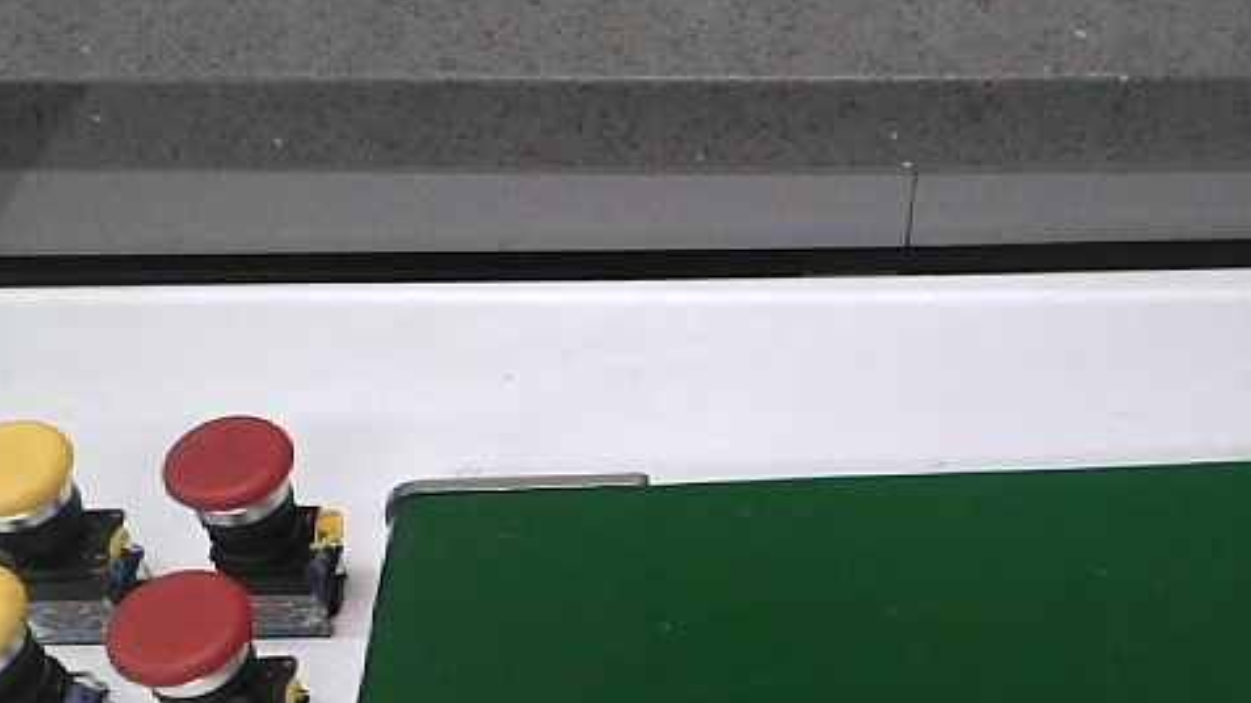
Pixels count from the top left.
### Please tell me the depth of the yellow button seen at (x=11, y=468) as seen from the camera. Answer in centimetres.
39 cm

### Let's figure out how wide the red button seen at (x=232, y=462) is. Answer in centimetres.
4 cm

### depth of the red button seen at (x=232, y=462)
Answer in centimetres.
39 cm

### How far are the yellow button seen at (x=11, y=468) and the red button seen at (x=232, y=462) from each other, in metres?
0.06 m

